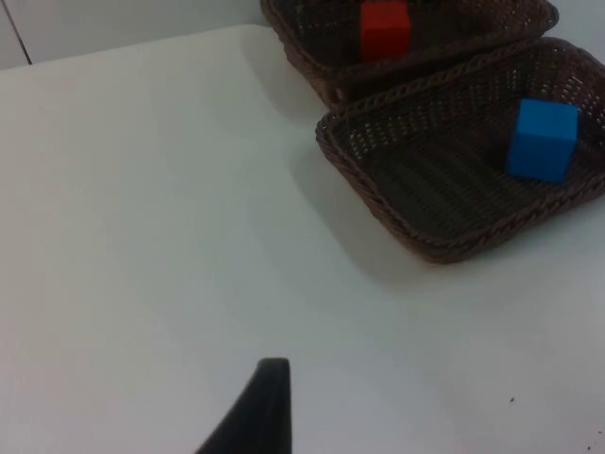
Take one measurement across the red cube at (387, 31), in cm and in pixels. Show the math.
True size ~ 5.3 cm
Edges: (360, 31), (410, 31)
Size in pixels = 410 - 360 = 50 px
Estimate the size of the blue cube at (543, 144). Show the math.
True size ~ 6.7 cm
Edges: (535, 178), (553, 103)
Size in pixels = sqrt((553 - 535)**2 + (178 - 103)**2) = 77 px
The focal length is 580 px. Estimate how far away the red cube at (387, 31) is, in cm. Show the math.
Distance = focal length * true size / size in pixels = 580 * 5.3 / 50 = 61.5 cm
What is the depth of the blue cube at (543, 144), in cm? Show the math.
Distance = focal length * true size / size in pixels = 580 * 6.7 / 77 = 50.5 cm
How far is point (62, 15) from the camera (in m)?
0.669
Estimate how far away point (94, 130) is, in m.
0.619
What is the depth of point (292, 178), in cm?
56.7
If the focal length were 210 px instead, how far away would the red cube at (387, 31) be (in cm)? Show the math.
Distance = focal length * true size / size in pixels = 210 * 5.3 / 50 = 22.3 cm
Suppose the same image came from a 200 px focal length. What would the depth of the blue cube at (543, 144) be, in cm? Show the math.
Distance = focal length * true size / size in pixels = 200 * 6.7 / 77 = 17.4 cm
